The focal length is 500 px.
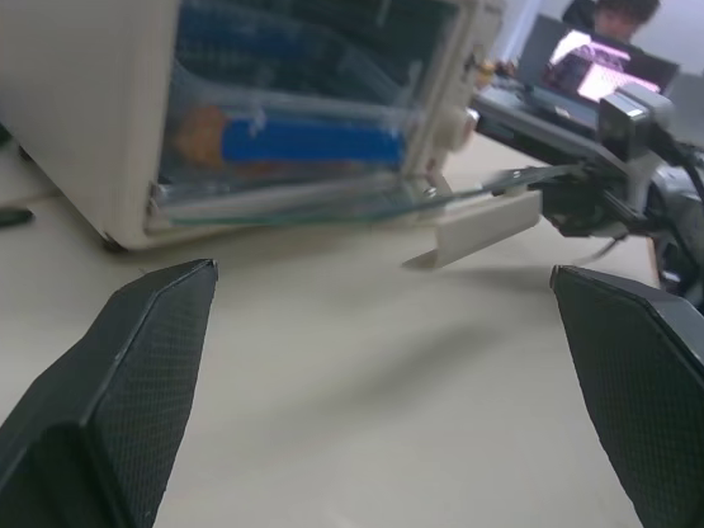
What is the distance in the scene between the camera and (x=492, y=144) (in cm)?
69.0

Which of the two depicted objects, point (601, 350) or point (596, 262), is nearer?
point (601, 350)

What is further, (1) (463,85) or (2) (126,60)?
(1) (463,85)

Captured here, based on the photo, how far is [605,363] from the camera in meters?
0.08

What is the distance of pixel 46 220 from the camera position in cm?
28.0

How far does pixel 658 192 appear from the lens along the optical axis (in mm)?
379

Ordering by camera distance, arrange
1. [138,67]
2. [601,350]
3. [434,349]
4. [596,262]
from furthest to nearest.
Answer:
1. [596,262]
2. [434,349]
3. [138,67]
4. [601,350]

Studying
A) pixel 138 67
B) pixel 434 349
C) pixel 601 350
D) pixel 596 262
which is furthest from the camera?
pixel 596 262

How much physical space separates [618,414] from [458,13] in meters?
0.33

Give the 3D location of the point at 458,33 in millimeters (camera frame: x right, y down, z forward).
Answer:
(76, -165, 351)

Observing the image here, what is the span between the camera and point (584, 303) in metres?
0.09

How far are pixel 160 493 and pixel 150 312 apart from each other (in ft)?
0.09

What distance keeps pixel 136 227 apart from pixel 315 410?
126mm

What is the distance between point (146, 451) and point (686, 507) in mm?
71

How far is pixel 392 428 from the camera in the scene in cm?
22.9

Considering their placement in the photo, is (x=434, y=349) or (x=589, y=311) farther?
(x=434, y=349)

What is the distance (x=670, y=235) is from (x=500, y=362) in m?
0.21

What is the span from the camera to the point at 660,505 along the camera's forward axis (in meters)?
0.07

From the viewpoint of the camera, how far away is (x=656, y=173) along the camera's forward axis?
0.37 m

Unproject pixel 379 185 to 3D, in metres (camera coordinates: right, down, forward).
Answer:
(0.022, -0.060, 0.386)

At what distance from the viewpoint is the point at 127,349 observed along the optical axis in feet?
0.21

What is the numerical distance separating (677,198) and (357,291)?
0.863 feet

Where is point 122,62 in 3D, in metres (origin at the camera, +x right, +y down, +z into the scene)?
(-0.098, -0.086, 0.209)
